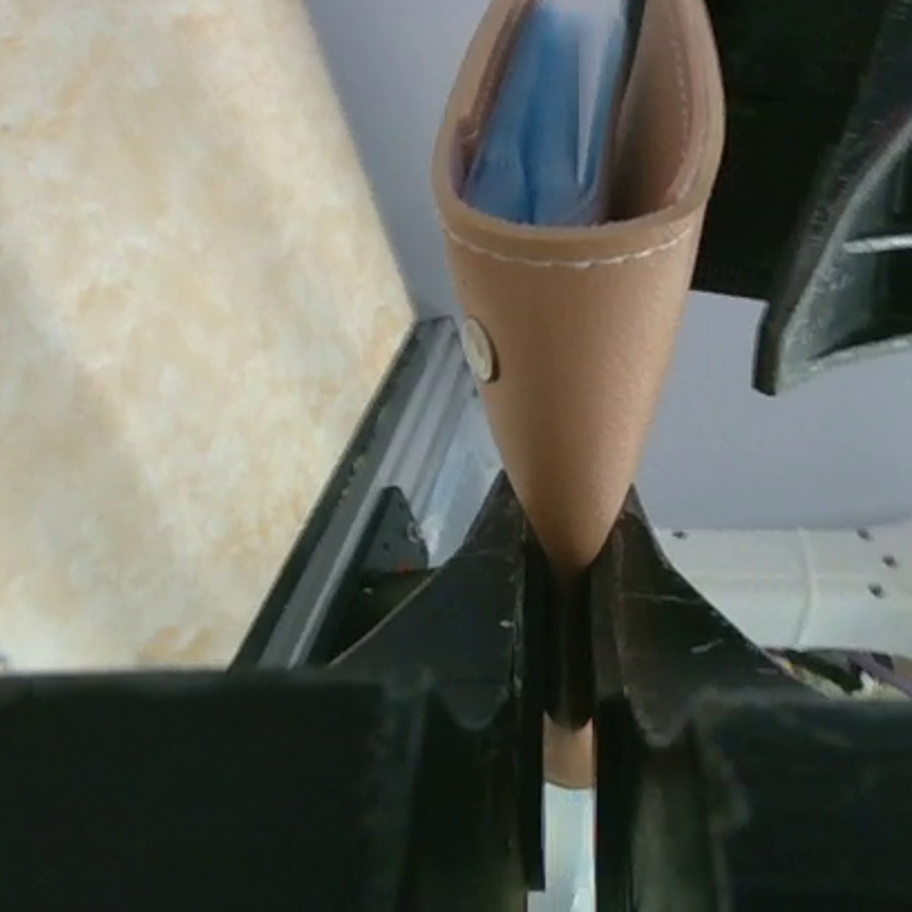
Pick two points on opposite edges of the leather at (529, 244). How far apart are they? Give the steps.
Physical span ≈ 2.4 cm
Edges: (444, 224), (687, 283)
Span in pixels = sqrt((687 - 444)^2 + (283 - 224)^2) = 250 px
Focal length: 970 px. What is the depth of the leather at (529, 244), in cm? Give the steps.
Depth = focal length * physical span / span in pixels = 970 * 2.4 / 250 = 9.3 cm
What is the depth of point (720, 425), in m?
0.85
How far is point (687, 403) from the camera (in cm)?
83.9
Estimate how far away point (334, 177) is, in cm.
64.3
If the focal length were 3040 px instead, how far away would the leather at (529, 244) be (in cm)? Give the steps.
Depth = focal length * physical span / span in pixels = 3040 * 2.4 / 250 = 29.2 cm
